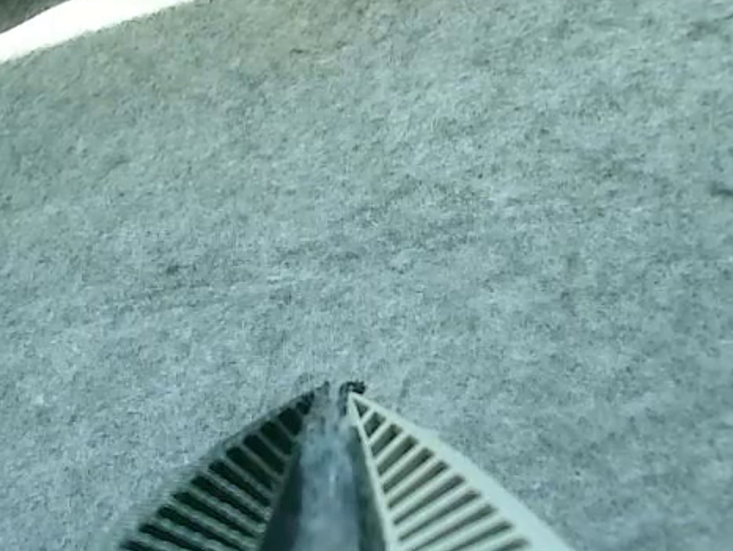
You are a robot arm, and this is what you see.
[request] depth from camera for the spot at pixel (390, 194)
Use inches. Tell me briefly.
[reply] The estimated depth of the spot at pixel (390, 194) from the camera is 9 in.
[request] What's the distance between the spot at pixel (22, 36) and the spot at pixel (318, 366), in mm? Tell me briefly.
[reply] Between the spot at pixel (22, 36) and the spot at pixel (318, 366), the distance is 261 mm.
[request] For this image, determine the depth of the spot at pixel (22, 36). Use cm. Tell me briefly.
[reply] Seen from the camera, the spot at pixel (22, 36) lies at a depth of 35 cm.
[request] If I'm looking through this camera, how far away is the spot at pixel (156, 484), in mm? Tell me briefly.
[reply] Looking through the camera, the spot at pixel (156, 484) is about 204 mm away.
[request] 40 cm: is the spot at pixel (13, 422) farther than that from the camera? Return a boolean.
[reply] False
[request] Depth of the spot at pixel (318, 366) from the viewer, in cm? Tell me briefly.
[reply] The range from the camera to the spot at pixel (318, 366) is 20 cm.
